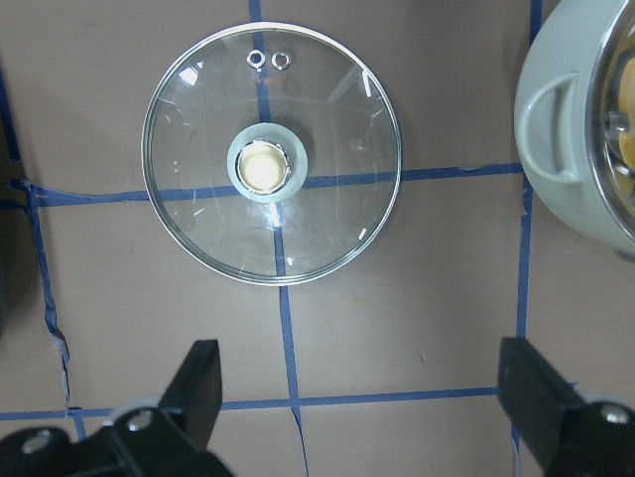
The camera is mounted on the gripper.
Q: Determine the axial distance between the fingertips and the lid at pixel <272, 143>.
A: Approximately 229 millimeters.
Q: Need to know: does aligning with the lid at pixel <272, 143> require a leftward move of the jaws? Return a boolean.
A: true
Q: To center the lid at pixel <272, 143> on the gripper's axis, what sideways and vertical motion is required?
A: Left 59 millimeters and up 67 millimeters.
